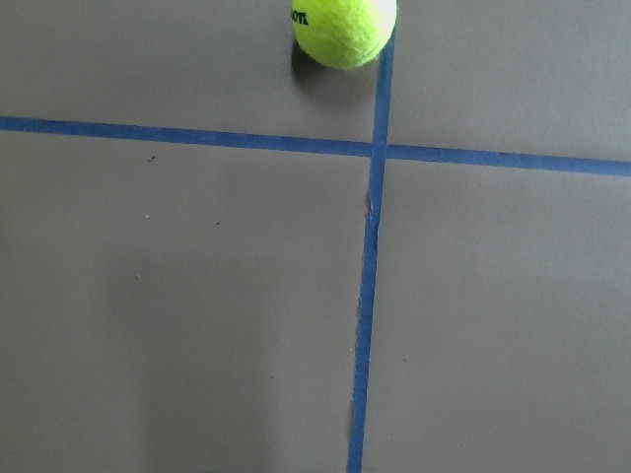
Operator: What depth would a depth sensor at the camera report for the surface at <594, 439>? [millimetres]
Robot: The surface at <594, 439> sits about 326 mm away.
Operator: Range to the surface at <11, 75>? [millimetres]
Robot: Around 322 mm.
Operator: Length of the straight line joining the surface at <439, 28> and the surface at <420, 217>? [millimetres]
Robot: Approximately 134 mm.
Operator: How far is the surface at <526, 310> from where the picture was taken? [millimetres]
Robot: Estimated at 324 mm.
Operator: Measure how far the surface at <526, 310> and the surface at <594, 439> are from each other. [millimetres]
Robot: Close to 106 mm.
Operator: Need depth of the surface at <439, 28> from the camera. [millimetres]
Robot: 321 mm or so.
